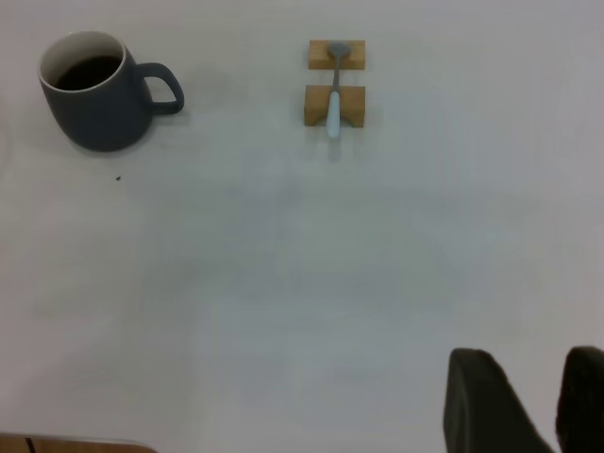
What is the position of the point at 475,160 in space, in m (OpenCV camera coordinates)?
(0.172, -0.069, 0.558)

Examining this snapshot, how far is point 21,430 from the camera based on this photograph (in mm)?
450

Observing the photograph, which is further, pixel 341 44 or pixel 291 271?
pixel 341 44

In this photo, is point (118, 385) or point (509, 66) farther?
point (509, 66)

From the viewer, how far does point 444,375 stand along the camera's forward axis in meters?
0.461

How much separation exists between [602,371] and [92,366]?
17.05 inches

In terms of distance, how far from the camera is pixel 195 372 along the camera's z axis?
1.534ft

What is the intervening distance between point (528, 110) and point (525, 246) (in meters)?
0.156

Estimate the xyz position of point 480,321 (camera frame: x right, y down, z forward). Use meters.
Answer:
(0.153, 0.075, 0.482)

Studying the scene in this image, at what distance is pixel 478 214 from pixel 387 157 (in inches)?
4.02

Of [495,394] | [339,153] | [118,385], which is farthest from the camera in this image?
[339,153]

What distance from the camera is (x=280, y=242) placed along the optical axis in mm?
522

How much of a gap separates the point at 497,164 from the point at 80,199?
1.312 feet

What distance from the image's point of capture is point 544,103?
589mm

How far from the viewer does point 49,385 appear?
1.529 ft

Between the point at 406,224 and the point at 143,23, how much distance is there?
382 mm

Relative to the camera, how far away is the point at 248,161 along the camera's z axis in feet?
1.852

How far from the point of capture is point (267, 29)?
0.649 metres

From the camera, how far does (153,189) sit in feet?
1.813

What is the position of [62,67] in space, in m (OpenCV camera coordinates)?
(-0.219, -0.154, 0.541)

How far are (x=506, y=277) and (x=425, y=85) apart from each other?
225 millimetres

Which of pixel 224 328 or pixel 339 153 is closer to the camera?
pixel 224 328

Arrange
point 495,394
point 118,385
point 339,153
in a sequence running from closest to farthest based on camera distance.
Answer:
point 495,394 → point 118,385 → point 339,153
